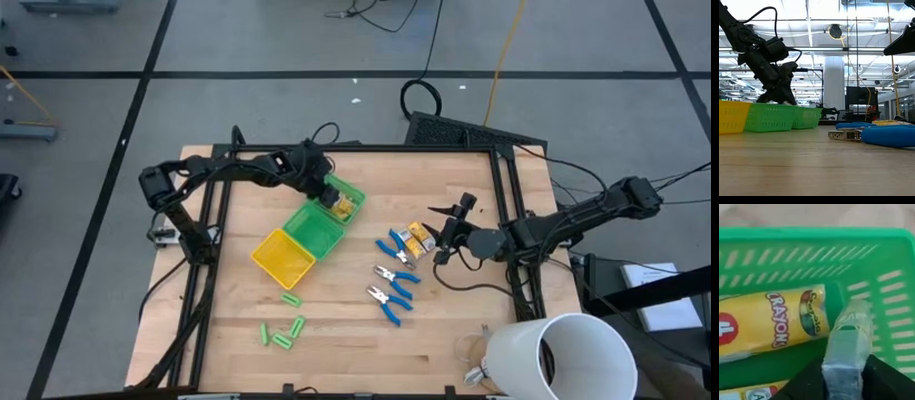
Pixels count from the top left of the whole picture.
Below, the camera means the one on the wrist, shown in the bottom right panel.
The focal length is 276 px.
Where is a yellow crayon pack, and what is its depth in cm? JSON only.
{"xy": [845, 343], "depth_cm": 9.3}
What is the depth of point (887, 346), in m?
0.170
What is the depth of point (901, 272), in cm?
15.5
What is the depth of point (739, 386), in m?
0.144
